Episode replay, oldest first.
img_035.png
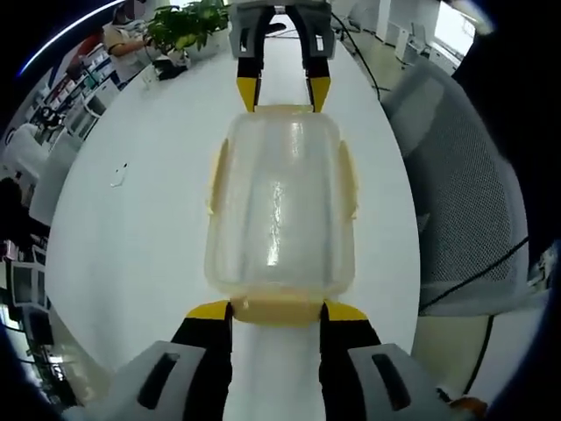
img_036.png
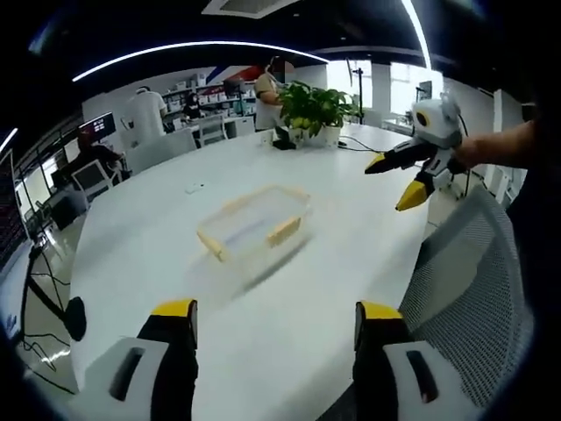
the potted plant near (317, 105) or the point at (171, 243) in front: The point at (171, 243).
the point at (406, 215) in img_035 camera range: 231mm.
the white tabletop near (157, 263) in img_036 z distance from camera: 292mm.
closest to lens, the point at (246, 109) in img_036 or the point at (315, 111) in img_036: The point at (315, 111) in img_036.
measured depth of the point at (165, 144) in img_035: 323mm.
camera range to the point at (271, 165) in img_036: 649mm.
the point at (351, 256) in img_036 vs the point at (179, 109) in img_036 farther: The point at (179, 109) in img_036.
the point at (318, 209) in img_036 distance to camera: 404mm.
